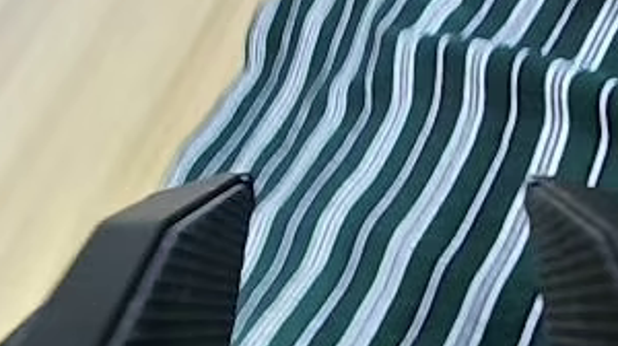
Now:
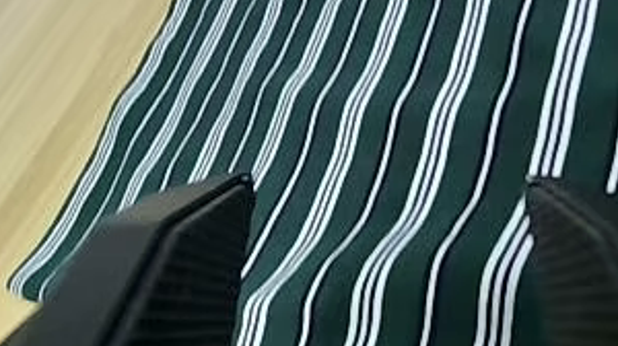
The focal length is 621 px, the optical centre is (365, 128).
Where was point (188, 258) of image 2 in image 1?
on the gripper
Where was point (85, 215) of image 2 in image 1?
out of view
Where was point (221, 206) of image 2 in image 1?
on the gripper
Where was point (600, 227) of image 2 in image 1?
on the gripper
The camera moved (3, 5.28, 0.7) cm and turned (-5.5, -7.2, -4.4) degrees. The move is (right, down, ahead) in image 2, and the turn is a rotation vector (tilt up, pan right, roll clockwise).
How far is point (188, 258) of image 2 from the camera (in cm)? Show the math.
In image 1: it moves with the camera, so can't triangulate
Estimated depth ≈ 7.4 cm
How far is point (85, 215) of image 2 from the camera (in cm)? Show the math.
In image 1: out of view, so can't triangulate
Estimated depth ≈ 27.2 cm
